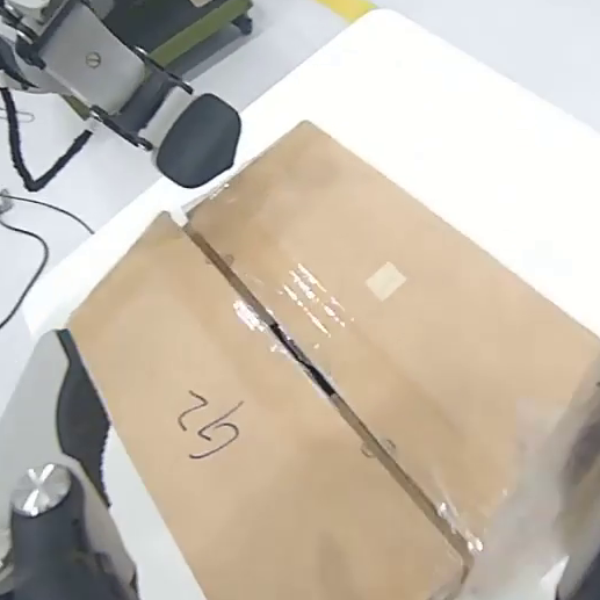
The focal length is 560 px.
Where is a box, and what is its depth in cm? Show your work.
Location: (322, 381)
Edges: (186, 558), (444, 223)
Size in the image = √((444 − 186)² + (558 − 223)²) = 423 px
Real size ≈ 24.1 cm
Distance from the camera = focal length × real size / size in the image = 560 × 24.1 / 423 = 31.9 cm
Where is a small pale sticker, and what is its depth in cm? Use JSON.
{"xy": [383, 283], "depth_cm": 33.2}
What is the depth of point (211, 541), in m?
0.299
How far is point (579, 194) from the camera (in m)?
0.499
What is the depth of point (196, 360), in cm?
35.3
